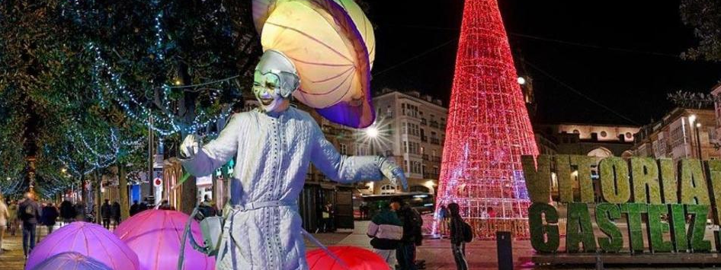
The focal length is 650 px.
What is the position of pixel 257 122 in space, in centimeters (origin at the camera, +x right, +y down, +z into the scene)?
(-63, -8, 398)

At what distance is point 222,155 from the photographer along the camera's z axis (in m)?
3.92

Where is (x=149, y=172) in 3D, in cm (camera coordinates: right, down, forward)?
(-842, 149, 2592)

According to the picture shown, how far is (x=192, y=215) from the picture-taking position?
3791 mm

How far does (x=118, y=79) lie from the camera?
16.0 m

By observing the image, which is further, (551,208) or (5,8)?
(5,8)

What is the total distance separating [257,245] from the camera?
3.73 metres

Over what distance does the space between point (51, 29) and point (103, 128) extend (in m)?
10.6

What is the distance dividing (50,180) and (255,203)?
7155cm

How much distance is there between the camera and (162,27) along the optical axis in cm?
1448

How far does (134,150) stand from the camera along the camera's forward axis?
36.7m

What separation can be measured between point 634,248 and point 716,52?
5.03m

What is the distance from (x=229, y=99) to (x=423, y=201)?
120 feet

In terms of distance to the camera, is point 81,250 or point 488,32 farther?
point 488,32

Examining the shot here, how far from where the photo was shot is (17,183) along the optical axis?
221ft

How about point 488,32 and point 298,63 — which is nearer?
point 298,63

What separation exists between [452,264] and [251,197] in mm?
13255

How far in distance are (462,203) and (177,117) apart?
9.06 metres

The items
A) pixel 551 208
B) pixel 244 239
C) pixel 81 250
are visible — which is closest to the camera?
pixel 244 239

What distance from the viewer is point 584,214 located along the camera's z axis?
1522 cm

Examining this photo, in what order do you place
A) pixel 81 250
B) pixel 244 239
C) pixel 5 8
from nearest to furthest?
pixel 244 239 → pixel 81 250 → pixel 5 8

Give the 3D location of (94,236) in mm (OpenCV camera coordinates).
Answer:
(-2592, 997, 6320)

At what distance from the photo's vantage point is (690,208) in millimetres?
15723
